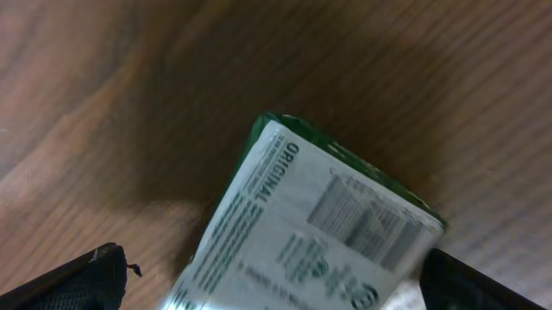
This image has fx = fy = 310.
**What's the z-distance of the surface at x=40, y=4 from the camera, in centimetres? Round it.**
12

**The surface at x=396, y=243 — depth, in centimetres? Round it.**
8

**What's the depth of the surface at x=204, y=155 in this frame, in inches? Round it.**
4

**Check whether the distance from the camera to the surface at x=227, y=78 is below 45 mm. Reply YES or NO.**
NO

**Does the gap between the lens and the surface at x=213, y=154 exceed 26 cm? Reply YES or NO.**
NO

